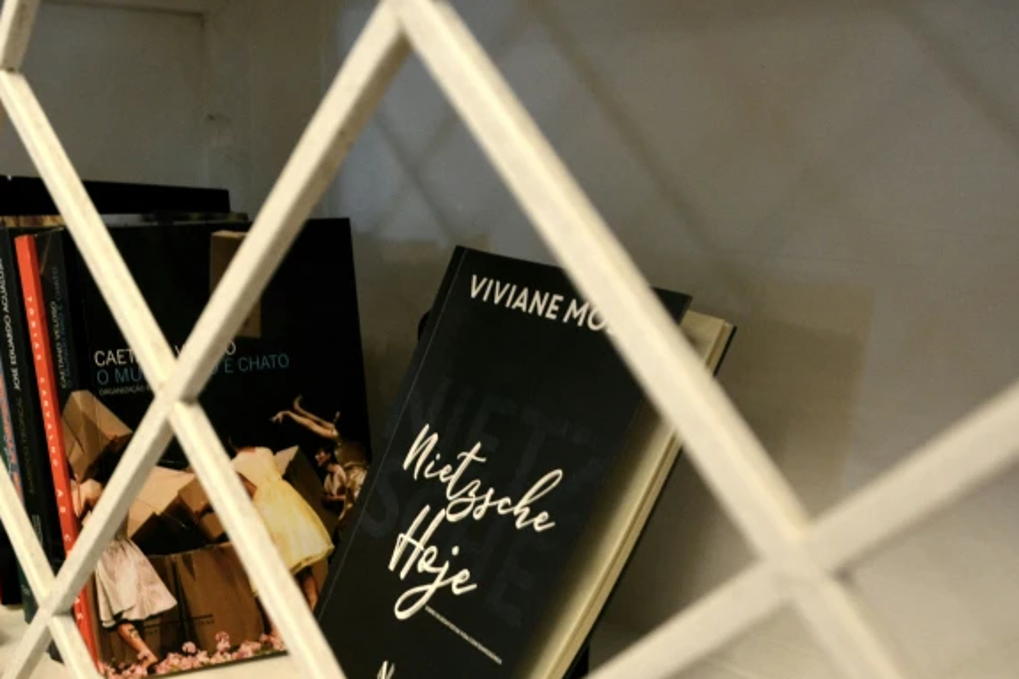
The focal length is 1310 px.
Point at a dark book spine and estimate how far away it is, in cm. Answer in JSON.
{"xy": [54, 421], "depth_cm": 65.0}
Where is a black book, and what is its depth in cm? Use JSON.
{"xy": [481, 509], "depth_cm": 55.8}
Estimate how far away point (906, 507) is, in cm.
30.6
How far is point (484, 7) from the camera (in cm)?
69.5
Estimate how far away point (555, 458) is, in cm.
54.1
